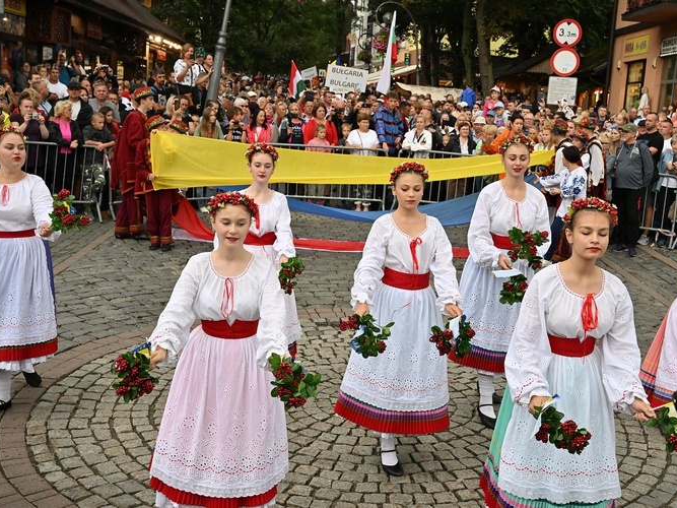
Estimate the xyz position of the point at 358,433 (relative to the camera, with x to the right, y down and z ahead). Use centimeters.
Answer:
(16, 142, 624)

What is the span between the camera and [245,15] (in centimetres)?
4204

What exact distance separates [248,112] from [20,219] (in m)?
12.3

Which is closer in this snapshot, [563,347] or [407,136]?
[563,347]

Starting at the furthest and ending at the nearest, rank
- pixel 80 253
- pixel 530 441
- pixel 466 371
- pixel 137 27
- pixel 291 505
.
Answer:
pixel 137 27 > pixel 80 253 > pixel 466 371 > pixel 291 505 > pixel 530 441

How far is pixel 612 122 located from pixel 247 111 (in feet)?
26.9

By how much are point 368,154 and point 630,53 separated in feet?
59.7

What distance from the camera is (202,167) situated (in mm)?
12237

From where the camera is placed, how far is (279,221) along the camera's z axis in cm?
720

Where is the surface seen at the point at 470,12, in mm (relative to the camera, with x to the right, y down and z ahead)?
(6642, -12133, 39539)

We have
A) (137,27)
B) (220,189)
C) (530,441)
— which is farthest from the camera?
(137,27)

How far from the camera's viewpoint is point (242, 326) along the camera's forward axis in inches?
181

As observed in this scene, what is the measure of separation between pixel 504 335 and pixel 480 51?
99.8 feet

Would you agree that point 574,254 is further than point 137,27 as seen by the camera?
No

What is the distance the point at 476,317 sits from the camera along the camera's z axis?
6.77 m

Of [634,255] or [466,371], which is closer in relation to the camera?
[466,371]

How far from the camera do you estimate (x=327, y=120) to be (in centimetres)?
1657

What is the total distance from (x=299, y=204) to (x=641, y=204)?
6071mm

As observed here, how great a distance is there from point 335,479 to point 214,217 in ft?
6.76

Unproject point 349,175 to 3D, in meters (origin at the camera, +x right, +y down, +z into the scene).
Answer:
(0.19, -1.32, 13.26)

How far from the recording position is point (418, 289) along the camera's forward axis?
581cm

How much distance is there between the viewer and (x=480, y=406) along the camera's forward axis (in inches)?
261

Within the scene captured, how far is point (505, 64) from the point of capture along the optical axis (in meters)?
50.3
